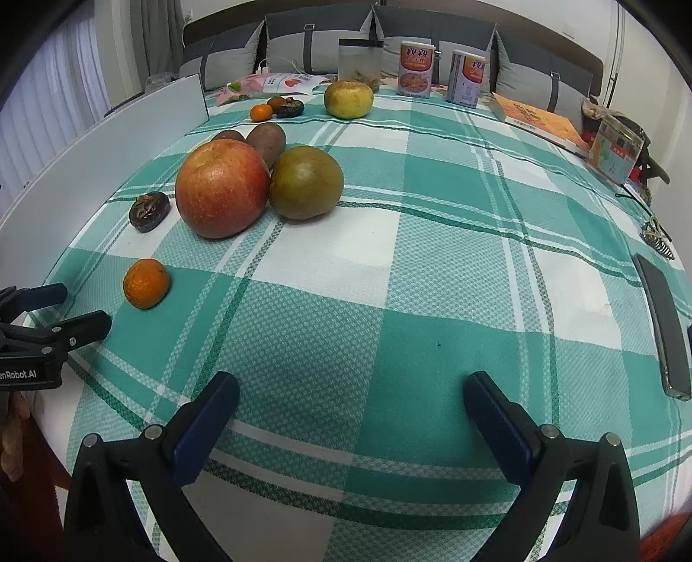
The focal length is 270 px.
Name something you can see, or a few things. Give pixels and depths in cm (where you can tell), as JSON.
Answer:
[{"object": "small box", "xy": [616, 149]}, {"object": "snack bag", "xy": [277, 84], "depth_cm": 37.9}, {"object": "orange book", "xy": [541, 121], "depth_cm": 33.3}, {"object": "phone", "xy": [664, 333]}, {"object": "mandarin", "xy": [146, 283], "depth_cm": 11.8}, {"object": "clear jar", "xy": [360, 61]}]

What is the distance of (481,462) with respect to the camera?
0.284 feet

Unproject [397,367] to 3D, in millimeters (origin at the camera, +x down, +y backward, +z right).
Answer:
(31, -113, 21)

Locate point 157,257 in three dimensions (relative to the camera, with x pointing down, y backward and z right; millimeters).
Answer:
(-28, -154, -139)

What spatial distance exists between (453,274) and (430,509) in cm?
12.0

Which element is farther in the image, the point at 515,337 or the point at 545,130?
the point at 545,130

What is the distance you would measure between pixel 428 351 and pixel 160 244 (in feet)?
0.644

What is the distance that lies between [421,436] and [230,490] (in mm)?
83

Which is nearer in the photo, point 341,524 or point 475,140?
point 341,524

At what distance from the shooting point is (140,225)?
0.541ft

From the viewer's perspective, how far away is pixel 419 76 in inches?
13.55

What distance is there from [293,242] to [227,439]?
0.114 meters

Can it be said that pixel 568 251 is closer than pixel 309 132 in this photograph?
Yes

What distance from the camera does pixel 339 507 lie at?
0.261 feet

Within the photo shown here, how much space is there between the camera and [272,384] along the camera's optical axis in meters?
0.109

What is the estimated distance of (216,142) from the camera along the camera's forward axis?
0.135 metres

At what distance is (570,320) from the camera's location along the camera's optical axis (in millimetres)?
124

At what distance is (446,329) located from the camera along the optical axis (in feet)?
0.407
